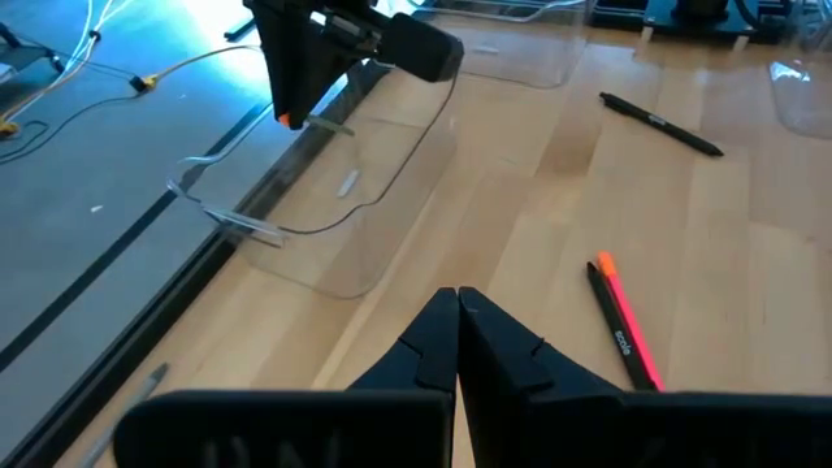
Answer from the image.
Q: Measure the gap from the fingertips to the red pen. [cm] Leave out the unit.
A: 28
